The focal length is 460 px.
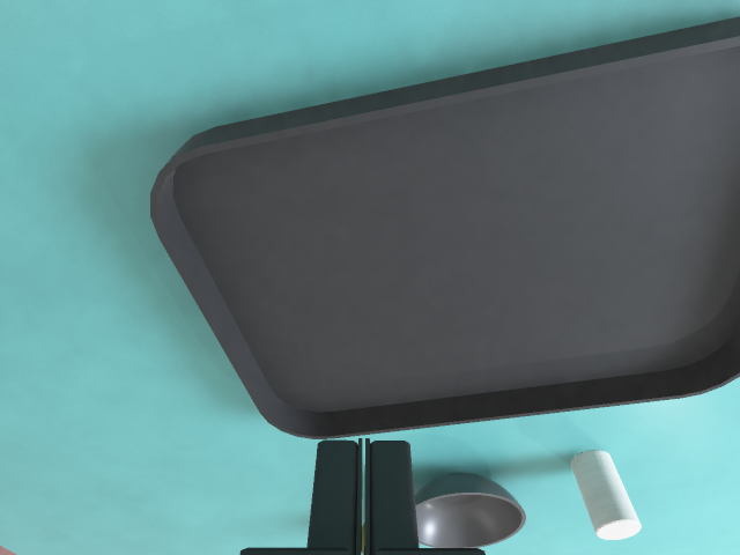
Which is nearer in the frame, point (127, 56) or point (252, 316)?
point (127, 56)

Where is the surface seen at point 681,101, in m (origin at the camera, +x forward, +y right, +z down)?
(0.180, 0.122, -0.069)

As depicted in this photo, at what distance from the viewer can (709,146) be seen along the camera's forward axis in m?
0.191

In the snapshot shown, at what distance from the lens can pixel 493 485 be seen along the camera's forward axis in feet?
1.086

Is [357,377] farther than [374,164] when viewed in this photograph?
Yes

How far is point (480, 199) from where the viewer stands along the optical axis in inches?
8.13

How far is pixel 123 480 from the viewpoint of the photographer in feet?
1.194

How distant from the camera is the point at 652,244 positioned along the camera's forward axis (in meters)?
0.221

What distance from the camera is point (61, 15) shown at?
16.5cm

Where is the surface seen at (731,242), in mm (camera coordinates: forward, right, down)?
(220, 173, -17)

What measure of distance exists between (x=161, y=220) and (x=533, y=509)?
14.73 inches

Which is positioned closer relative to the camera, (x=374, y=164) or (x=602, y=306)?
(x=374, y=164)

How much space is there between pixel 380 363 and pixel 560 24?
0.622 ft

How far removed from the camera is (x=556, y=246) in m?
0.222

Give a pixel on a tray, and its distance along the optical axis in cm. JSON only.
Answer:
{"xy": [475, 241], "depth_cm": 22.0}

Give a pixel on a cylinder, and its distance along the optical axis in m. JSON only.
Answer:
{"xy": [605, 495], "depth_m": 0.309}

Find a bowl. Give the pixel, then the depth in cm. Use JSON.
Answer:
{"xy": [466, 512], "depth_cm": 38.0}

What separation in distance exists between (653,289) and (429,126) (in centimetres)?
15.0

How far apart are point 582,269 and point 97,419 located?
0.320m

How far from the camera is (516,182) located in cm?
20.1
